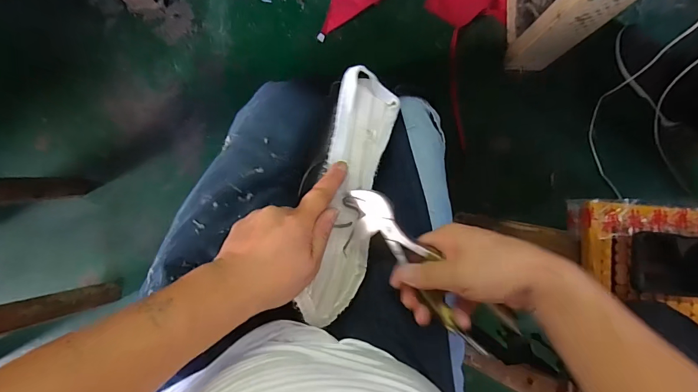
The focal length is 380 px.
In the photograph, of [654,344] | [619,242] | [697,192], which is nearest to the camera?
[654,344]

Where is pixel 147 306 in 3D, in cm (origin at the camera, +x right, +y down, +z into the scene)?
(-14.8, 8.1, 28.0)

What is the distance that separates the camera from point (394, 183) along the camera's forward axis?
0.415 metres

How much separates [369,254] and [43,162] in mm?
900

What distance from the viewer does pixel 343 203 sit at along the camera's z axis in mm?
383

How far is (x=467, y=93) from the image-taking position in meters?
0.974

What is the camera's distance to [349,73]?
0.383 m

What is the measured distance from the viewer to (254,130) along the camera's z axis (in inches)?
17.29

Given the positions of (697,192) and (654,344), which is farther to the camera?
(697,192)

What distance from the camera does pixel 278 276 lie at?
1.040ft

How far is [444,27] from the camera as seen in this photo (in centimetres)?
94.7

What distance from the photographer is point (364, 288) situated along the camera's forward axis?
0.401 metres

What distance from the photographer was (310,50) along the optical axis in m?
0.957

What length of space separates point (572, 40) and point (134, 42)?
99.5 cm

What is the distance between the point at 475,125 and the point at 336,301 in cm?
75.6

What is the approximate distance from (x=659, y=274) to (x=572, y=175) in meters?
0.359

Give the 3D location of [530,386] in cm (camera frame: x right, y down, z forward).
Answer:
(29.4, 31.0, 61.6)

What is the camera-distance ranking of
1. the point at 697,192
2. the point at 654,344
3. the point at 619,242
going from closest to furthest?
the point at 654,344, the point at 619,242, the point at 697,192

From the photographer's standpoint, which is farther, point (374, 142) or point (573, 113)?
point (573, 113)

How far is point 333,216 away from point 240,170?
12.2cm

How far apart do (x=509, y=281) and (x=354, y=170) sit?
0.180 m

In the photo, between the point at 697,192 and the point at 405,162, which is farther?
the point at 697,192

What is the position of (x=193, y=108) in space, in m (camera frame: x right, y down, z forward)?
(-0.377, -0.213, 0.921)
